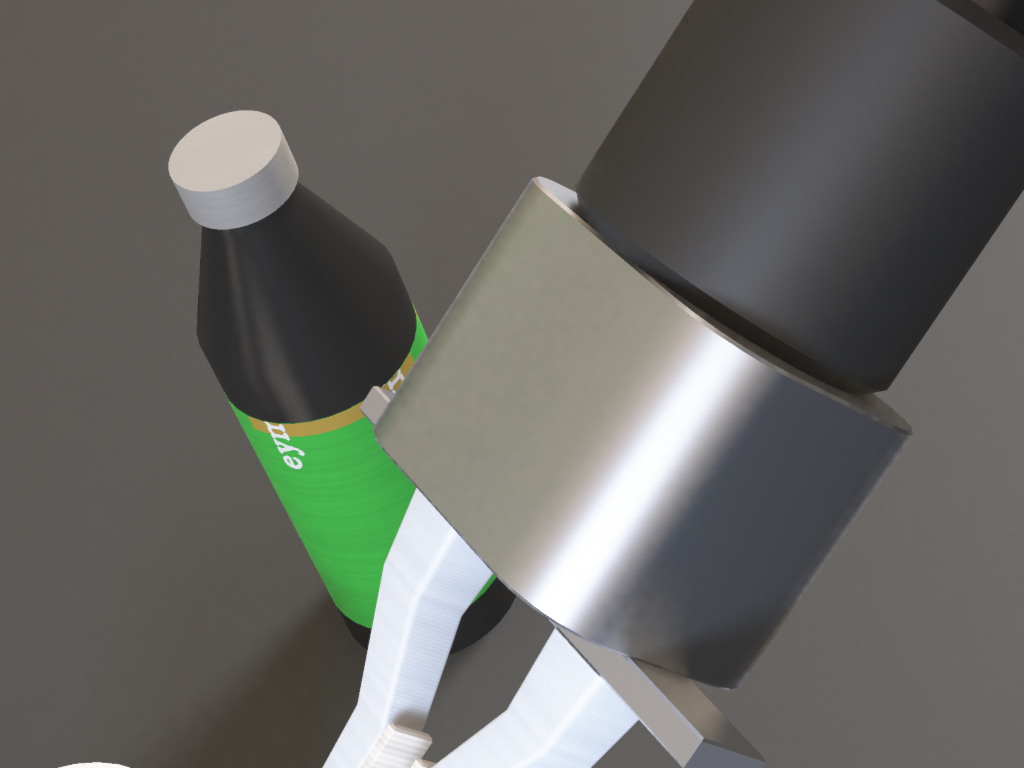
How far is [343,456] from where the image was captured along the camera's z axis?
643mm

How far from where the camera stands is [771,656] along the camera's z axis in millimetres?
673

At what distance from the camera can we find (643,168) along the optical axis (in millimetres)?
391

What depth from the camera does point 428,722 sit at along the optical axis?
69.0 cm

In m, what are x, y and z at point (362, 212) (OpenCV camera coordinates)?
(-0.053, -0.061, 0.856)

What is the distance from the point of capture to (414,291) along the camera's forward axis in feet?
2.69

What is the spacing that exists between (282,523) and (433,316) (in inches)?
3.69

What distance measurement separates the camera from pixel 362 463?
2.120 feet

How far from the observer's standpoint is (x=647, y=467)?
0.38 m

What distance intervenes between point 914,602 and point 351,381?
17.2cm

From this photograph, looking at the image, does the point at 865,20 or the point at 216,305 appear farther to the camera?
the point at 216,305

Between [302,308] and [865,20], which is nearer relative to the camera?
[865,20]

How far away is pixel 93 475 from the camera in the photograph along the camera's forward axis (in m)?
0.80

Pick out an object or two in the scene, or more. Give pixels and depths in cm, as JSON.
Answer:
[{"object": "bottle", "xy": [307, 353], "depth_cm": 61.9}]

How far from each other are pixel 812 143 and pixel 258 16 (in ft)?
2.00

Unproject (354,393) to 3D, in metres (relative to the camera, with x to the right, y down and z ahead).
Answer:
(-0.041, 0.002, 0.630)

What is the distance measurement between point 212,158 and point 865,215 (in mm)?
259

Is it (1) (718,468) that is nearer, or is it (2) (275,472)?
(1) (718,468)
